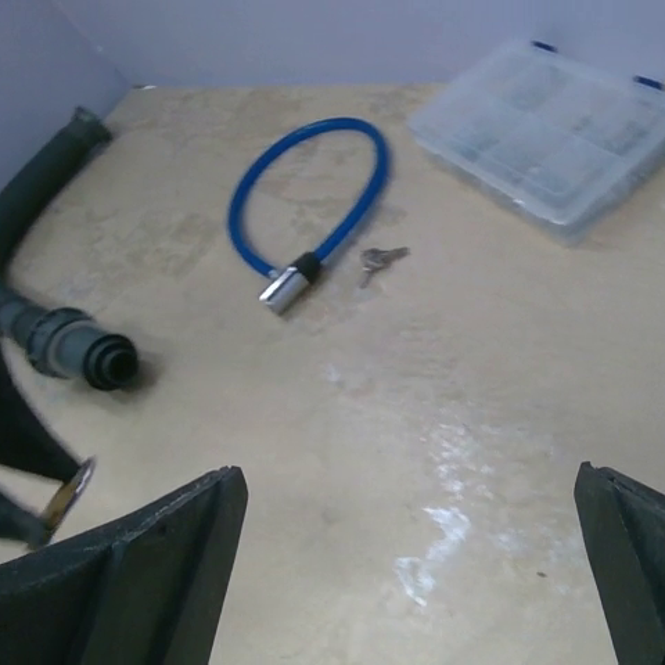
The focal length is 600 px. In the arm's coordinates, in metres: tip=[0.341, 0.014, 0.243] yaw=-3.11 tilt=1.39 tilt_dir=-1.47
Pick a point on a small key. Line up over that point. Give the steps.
Small key: at (373, 256)
Where the gripper would land: (563, 648)
Error right in the picture ≈ -0.111 m
Error up in the picture ≈ 0.308 m
Picture right, in the arm's axes = (cos(yaw), sin(yaw)) = (cos(-3.11), sin(-3.11)) = (-1.000, -0.032)
Picture up, in the arm's axes = (-sin(yaw), cos(yaw)) = (0.032, -1.000)
Move = error right × picture right + error up × picture up = -0.111 × (-1.000, -0.032) + 0.308 × (0.032, -1.000) = (0.121, -0.304) m
New position = tip + move = (0.341, 0.014) + (0.121, -0.304) = (0.462, -0.290) m
Length of the move = √(0.121² + (-0.304)²) = 0.327 m
Lined up before moving (within 0.02 m)? 0.327 ≥ 0.02, so no
